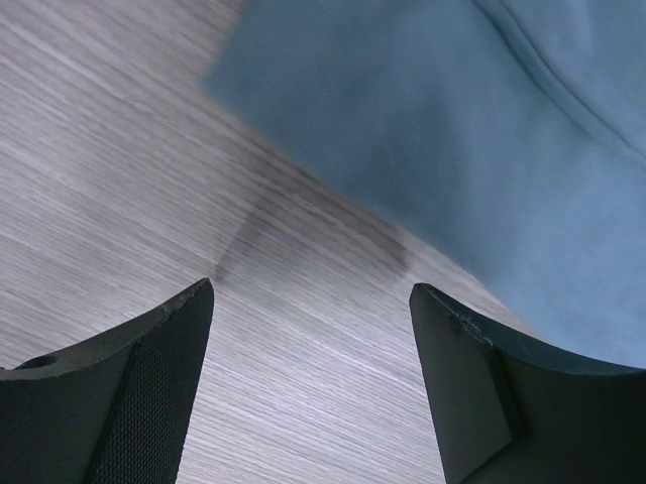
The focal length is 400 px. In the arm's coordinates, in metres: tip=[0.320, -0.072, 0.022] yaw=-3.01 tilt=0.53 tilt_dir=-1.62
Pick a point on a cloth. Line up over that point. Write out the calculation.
Cloth: pixel (482, 123)
Going straight down, the gripper lands at: (312, 280)
Offset right in the picture ≈ 0.060 m
Offset up in the picture ≈ 0.061 m
Picture right, in the arm's axes = (cos(yaw), sin(yaw)) = (cos(-3.01), sin(-3.01)) = (-0.991, -0.131)
Picture up, in the arm's axes = (-sin(yaw), cos(yaw)) = (0.131, -0.991)
Move = offset right × picture right + offset up × picture up = 0.060 × (-0.991, -0.131) + 0.061 × (0.131, -0.991) = (-0.051, -0.068) m
Goal = tip + move = (0.320, -0.072) + (-0.051, -0.068) = (0.269, -0.140) m
Distance to move = √((-0.051)² + (-0.068)²) = 0.085 m
Lined up already (within 0.02 m)? 0.085 ≥ 0.02, so no
